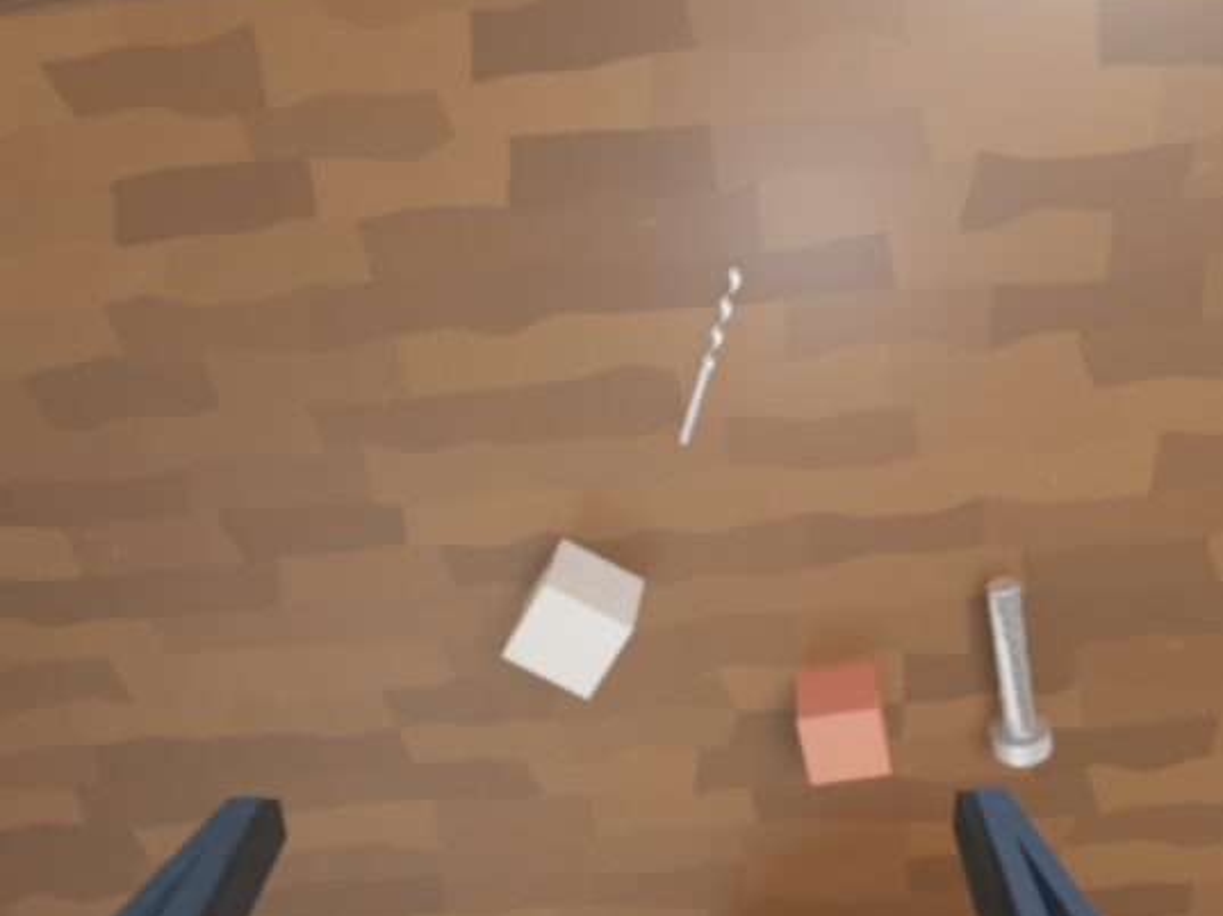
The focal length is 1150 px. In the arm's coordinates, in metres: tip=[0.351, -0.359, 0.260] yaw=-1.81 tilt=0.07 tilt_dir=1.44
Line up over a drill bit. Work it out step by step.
Drill bit: at (709, 358)
Where the gripper would land: (741, 218)
Offset right in the picture ≈ -0.011 m
Offset up in the picture ≈ -0.047 m
Picture right, in the arm's axes = (cos(yaw), sin(yaw)) = (cos(-1.81), sin(-1.81)) = (-0.237, -0.972)
Picture up, in the arm's axes = (-sin(yaw), cos(yaw)) = (0.972, -0.237)
Move = offset right × picture right + offset up × picture up = -0.011 × (-0.237, -0.972) + (-0.047) × (0.972, -0.237) = (-0.043, 0.022) m
Target = tip + move = (0.351, -0.359) + (-0.043, 0.022) = (0.308, -0.337) m
Distance to move = √((-0.043)² + 0.022²) = 0.048 m
Lined up already (within 0.02 m)? 0.048 ≥ 0.02, so no
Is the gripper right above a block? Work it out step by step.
Block: at (575, 618)
Where the gripper would land: (741, 218)
Offset right in the picture ≈ -0.057 m
Offset up in the picture ≈ -0.133 m
Picture right, in the arm's axes = (cos(yaw), sin(yaw)) = (cos(-1.81), sin(-1.81)) = (-0.237, -0.972)
Picture up, in the arm's axes = (-sin(yaw), cos(yaw)) = (0.972, -0.237)
Move = offset right × picture right + offset up × picture up = -0.057 × (-0.237, -0.972) + (-0.133) × (0.972, -0.237) = (-0.116, 0.087) m
Target = tip + move = (0.351, -0.359) + (-0.116, 0.087) = (0.235, -0.272) m
Distance to move = √((-0.116)² + 0.087²) = 0.145 m
Lined up (within 0.02 m)? 0.145 ≥ 0.02, so no
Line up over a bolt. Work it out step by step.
Bolt: at (1019, 716)
Where the gripper would land: (741, 218)
Offset right in the picture ≈ 0.106 m
Offset up in the picture ≈ -0.182 m
Picture right, in the arm's axes = (cos(yaw), sin(yaw)) = (cos(-1.81), sin(-1.81)) = (-0.237, -0.972)
Picture up, in the arm's axes = (-sin(yaw), cos(yaw)) = (0.972, -0.237)
Move = offset right × picture right + offset up × picture up = 0.106 × (-0.237, -0.972) + (-0.182) × (0.972, -0.237) = (-0.202, -0.060) m
Target = tip + move = (0.351, -0.359) + (-0.202, -0.060) = (0.149, -0.419) m
Distance to move = √((-0.202)² + (-0.060)²) = 0.211 m
Lined up already (within 0.02 m)? 0.211 ≥ 0.02, so no
